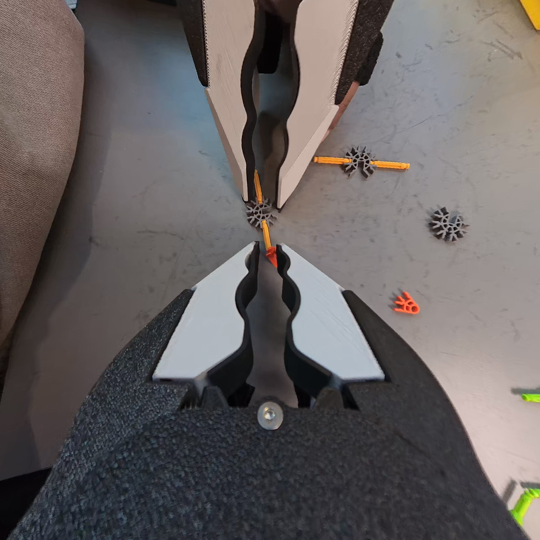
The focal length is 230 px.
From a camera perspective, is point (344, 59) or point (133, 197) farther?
point (133, 197)

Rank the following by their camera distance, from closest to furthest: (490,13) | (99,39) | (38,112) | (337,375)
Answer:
(337,375) → (38,112) → (490,13) → (99,39)

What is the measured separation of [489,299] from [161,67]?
11.34 inches

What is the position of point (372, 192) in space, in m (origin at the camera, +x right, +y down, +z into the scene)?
(0.070, -0.053, 0.156)

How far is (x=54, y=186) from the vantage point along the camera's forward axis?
5.88 inches

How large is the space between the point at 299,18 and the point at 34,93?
0.16m

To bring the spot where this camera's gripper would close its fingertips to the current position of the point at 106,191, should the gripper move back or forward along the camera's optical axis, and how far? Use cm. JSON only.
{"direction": "forward", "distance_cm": 2.0}

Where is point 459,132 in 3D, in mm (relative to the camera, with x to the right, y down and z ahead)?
(129, -94, 154)

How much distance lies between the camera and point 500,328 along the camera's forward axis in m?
0.14

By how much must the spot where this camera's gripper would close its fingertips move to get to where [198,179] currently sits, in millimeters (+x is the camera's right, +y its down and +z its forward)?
(-53, -53, 15)

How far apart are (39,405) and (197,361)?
0.18 metres

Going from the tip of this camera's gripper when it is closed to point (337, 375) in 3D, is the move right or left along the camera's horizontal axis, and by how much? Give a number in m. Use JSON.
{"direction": "right", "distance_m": 0.019}

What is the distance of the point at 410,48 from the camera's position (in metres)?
0.16

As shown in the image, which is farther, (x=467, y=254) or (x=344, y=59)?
(x=467, y=254)

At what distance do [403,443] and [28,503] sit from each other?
8.79 inches

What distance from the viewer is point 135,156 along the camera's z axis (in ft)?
0.57

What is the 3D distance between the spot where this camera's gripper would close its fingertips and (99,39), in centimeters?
22.7

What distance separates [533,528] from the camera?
128 mm

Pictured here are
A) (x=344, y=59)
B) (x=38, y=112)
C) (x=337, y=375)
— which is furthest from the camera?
(x=38, y=112)

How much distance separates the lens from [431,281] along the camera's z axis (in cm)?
14.7

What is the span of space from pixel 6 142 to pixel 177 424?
0.18 metres

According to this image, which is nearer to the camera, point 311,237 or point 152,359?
point 152,359

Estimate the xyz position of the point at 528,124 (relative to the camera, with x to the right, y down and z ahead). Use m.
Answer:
(0.172, -0.097, 0.151)

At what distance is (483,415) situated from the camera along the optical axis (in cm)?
13.6

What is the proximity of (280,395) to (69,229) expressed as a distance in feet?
0.64

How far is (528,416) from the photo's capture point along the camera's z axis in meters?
0.13

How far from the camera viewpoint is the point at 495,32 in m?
0.16
